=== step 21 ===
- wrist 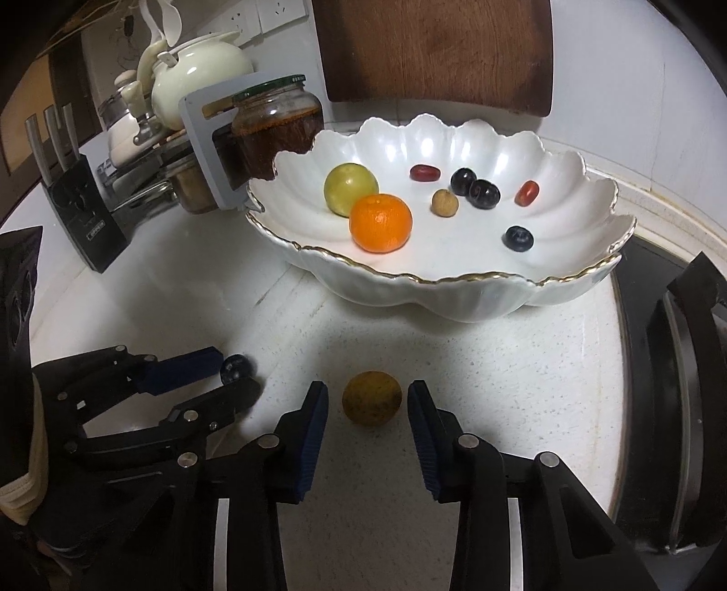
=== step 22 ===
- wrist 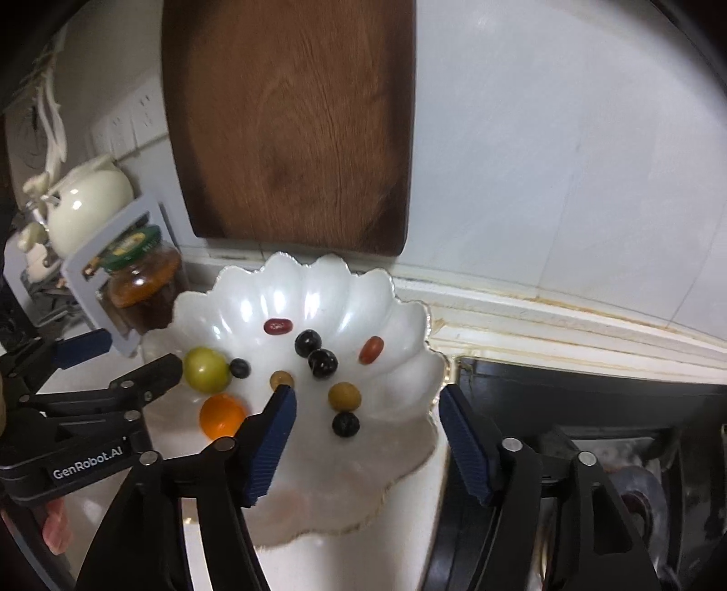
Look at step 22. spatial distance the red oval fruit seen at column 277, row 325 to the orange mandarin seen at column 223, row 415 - 5 inches.
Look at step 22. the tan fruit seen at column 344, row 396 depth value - 9 inches.
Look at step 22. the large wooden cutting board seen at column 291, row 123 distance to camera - 7 inches.
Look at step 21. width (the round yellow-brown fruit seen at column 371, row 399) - 1 inch.
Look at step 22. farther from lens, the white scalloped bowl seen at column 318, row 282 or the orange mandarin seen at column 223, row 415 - The white scalloped bowl.
